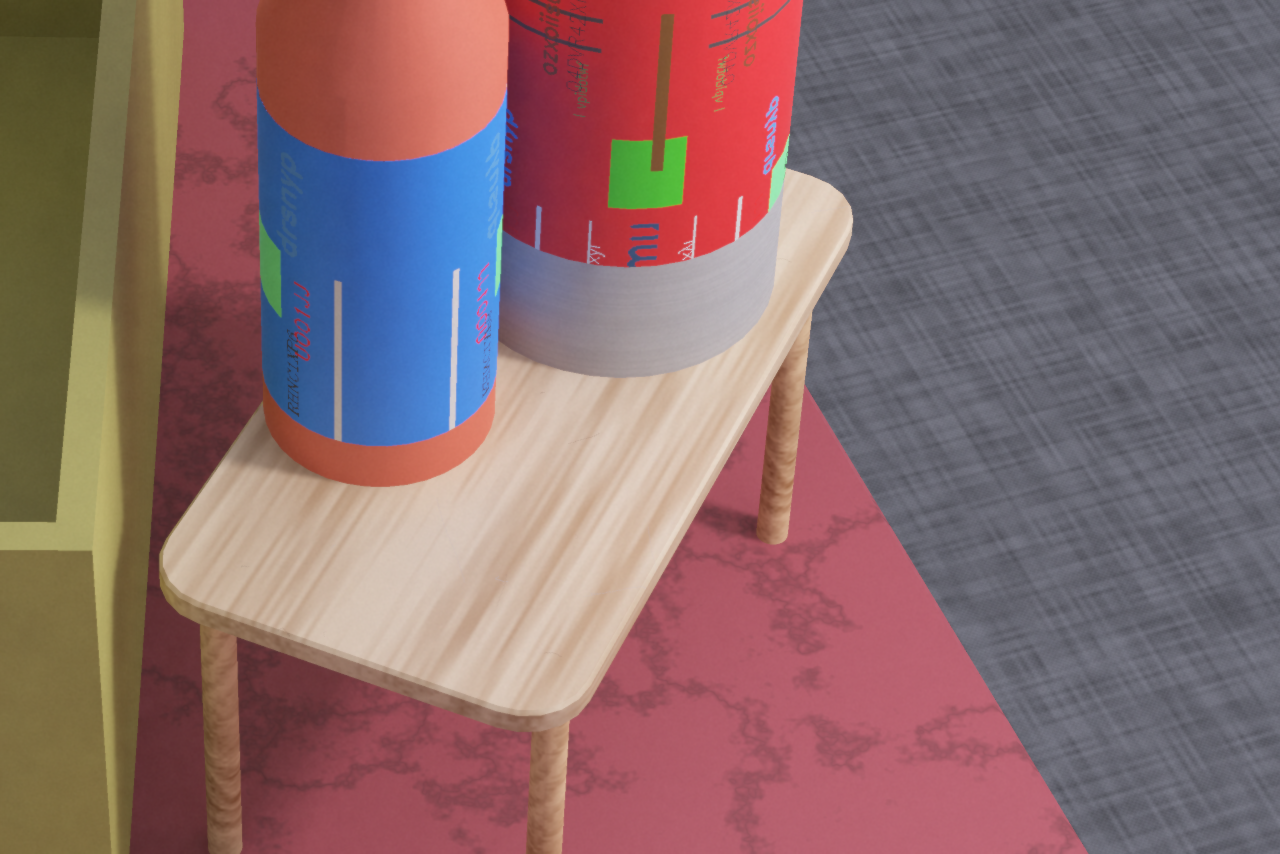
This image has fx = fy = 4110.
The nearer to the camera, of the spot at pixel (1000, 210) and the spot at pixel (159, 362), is the spot at pixel (159, 362).
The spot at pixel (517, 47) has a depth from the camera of 102.2 cm.
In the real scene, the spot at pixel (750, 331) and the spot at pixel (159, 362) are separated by 22.6 cm, point to point.
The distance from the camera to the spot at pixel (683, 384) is 108.8 cm.
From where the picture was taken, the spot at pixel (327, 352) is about 102.5 cm away.
